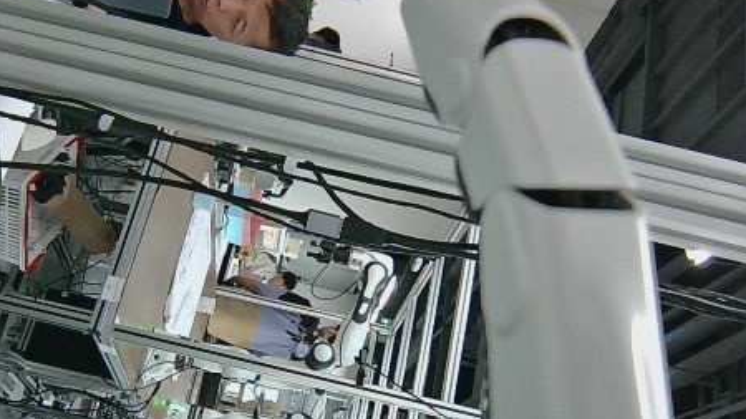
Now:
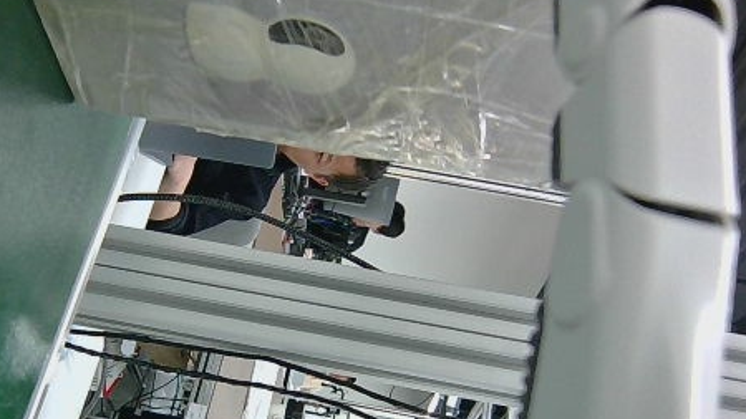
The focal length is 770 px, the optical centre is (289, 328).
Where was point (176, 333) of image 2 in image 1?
out of view
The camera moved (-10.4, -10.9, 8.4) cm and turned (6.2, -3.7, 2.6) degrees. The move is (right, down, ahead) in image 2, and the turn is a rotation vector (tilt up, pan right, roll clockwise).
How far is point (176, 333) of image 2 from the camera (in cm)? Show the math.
In image 1: out of view, so can't triangulate
Depth by eye ~ 45.6 cm
